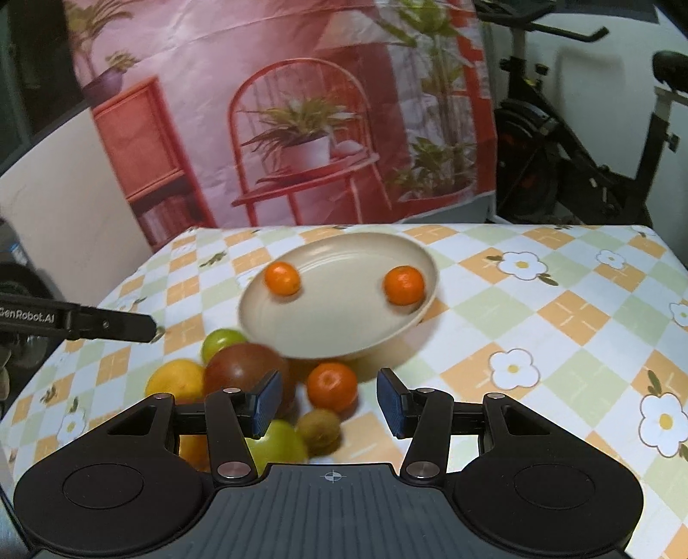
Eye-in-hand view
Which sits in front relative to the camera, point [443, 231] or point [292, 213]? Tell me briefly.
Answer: Point [443, 231] is in front.
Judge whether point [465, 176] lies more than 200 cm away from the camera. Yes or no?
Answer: No.
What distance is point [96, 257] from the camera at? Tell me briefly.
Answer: 102.0 cm from the camera.
